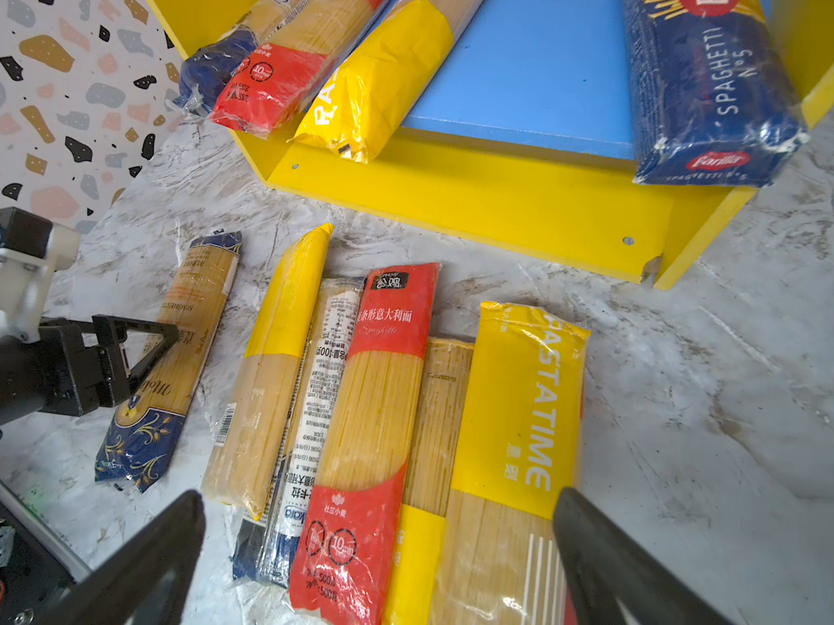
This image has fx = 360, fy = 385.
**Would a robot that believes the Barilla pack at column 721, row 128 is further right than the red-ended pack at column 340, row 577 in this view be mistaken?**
no

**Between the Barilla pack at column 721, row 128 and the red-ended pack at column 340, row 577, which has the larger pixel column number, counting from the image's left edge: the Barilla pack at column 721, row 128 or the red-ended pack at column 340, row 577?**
the Barilla pack

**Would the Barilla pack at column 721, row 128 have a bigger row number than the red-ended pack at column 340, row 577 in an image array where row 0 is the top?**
no

